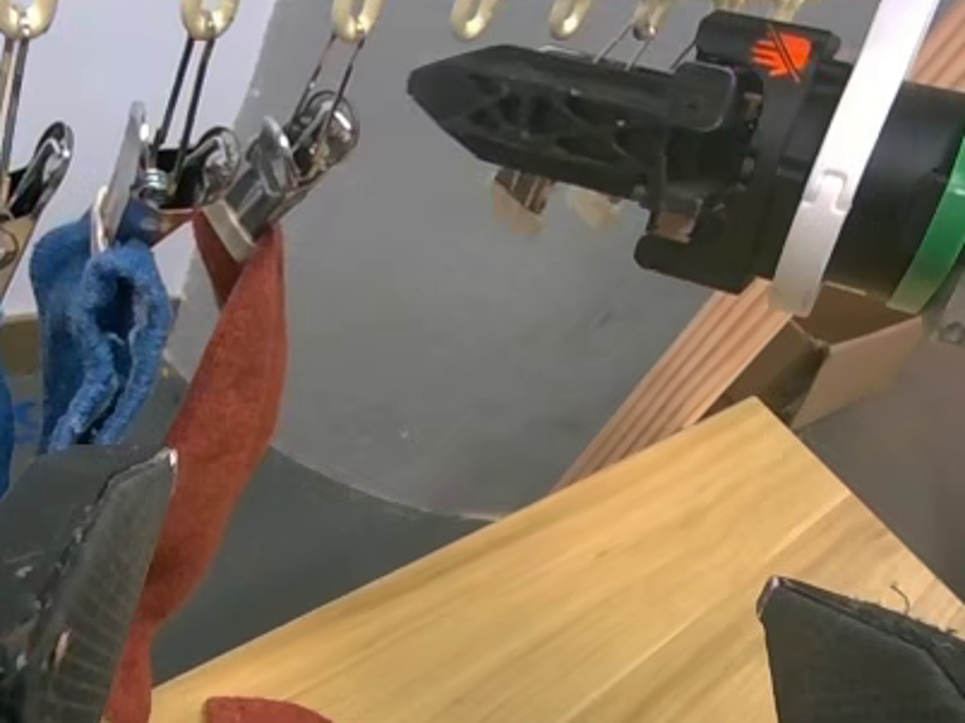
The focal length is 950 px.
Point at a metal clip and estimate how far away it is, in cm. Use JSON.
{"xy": [291, 154], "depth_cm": 20.1}
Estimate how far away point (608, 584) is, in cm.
49.9
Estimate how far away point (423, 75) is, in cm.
23.2
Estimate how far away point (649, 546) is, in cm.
52.5
